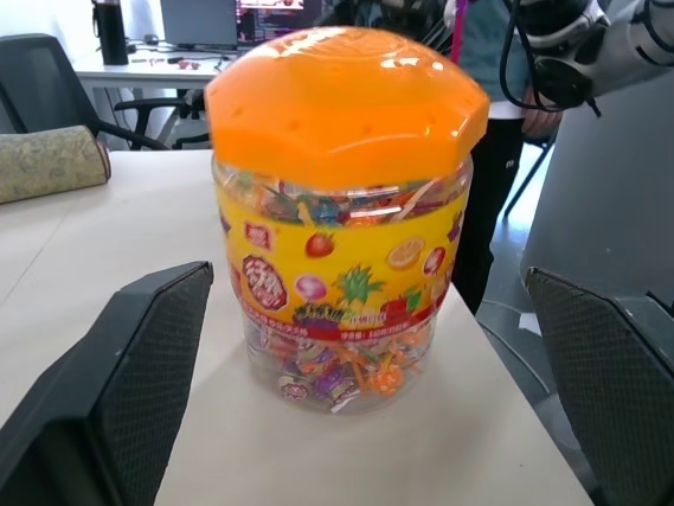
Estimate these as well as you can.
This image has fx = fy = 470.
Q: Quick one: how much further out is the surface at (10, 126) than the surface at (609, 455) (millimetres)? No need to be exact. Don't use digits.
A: eight hundred sixty-seven millimetres
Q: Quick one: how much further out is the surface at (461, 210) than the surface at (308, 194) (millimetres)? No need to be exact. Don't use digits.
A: thirty-seven millimetres
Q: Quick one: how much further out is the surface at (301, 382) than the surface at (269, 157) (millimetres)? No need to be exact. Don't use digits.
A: seventy-eight millimetres
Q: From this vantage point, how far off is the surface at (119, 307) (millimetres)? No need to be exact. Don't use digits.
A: seventy-three millimetres
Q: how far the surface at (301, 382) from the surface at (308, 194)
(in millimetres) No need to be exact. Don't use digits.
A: one hundred twenty-four millimetres
